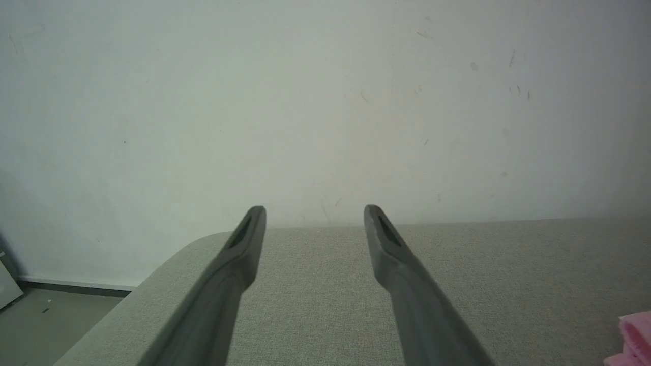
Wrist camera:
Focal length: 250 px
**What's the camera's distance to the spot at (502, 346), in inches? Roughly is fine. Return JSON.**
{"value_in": 8}

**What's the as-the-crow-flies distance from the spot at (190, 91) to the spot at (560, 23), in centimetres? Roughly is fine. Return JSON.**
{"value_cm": 72}

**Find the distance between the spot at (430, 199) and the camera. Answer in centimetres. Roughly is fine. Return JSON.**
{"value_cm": 56}

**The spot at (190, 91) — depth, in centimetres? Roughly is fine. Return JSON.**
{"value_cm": 56}

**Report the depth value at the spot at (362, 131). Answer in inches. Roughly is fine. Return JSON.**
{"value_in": 21}

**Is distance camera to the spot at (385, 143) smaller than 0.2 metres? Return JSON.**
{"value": false}

